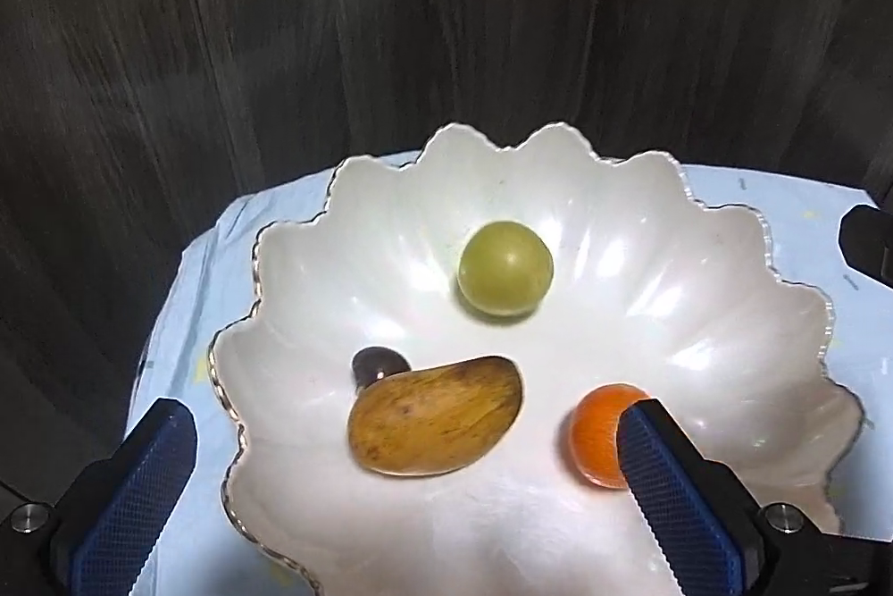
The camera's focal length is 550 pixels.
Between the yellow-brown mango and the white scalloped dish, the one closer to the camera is the yellow-brown mango.
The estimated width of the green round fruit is five centimetres.
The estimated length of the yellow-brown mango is seven centimetres.
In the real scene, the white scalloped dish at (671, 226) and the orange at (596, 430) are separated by fourteen centimetres, point to point.
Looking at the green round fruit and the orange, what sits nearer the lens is the orange.
